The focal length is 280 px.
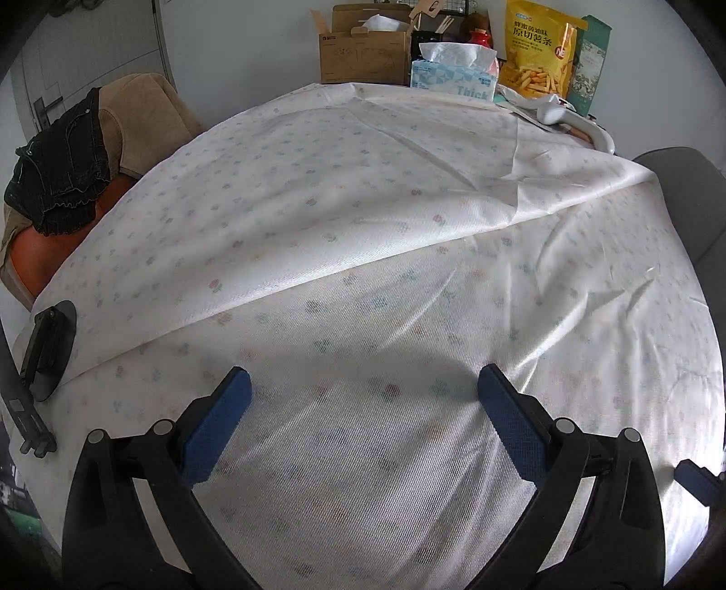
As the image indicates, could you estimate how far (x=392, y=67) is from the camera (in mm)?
375

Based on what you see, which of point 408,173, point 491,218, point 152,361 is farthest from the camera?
point 408,173

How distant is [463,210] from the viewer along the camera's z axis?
159 mm

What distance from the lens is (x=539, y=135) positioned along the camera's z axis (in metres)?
0.29

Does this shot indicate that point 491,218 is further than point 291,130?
No

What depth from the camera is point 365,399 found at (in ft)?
0.36

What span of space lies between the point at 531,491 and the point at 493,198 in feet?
0.58

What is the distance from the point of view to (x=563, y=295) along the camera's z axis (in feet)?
0.45

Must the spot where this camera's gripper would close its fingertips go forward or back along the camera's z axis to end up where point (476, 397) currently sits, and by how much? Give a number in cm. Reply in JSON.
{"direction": "back", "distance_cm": 2.2}

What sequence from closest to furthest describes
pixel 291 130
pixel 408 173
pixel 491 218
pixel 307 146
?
pixel 491 218 → pixel 408 173 → pixel 307 146 → pixel 291 130

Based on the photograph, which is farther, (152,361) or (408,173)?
(408,173)

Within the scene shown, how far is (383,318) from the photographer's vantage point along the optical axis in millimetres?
132

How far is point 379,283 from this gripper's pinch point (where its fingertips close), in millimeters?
41

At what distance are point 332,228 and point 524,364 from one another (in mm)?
120

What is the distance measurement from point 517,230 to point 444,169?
0.08 metres

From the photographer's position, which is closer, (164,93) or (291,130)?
(291,130)

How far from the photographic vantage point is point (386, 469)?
92mm

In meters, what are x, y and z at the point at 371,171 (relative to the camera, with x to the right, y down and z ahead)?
(0.007, -0.094, 0.207)

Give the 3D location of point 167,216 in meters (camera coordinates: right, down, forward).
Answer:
(-0.165, -0.062, 0.186)

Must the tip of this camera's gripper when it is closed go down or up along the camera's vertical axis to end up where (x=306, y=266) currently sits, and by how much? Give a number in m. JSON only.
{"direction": "up", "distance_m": 0.047}

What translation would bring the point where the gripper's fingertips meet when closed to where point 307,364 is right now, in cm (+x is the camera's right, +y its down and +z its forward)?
(-2.5, -0.2, -1.2)

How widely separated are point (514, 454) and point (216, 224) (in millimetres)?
212

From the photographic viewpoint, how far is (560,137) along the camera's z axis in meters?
0.30

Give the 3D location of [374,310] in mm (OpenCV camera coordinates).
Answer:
(5, 10, 135)

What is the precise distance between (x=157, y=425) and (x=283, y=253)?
3.94 inches

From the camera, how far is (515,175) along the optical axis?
209 millimetres

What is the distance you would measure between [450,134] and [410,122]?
4.8 cm
